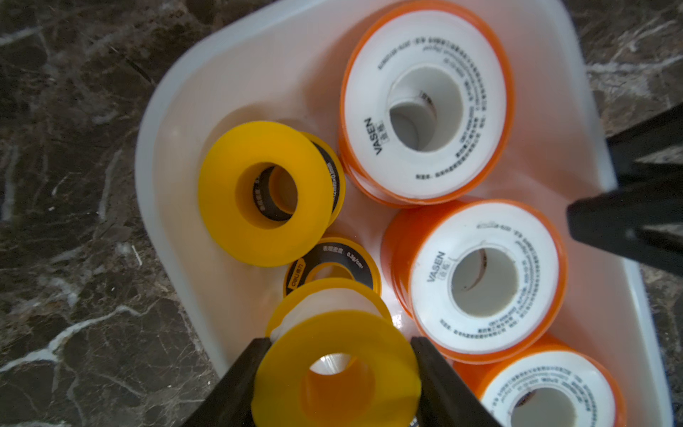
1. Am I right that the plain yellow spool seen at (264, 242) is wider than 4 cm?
Yep.
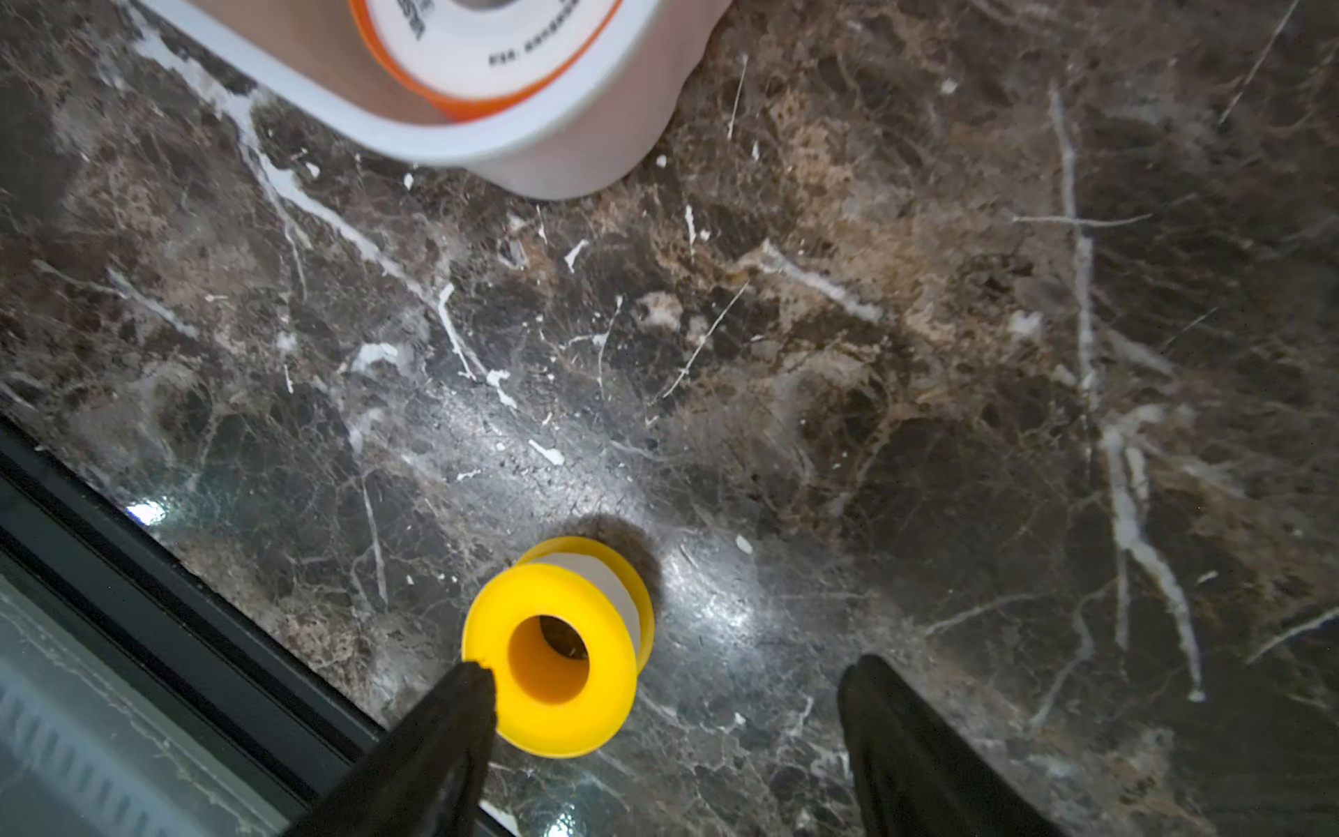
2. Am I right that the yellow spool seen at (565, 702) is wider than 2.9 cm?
Yep.
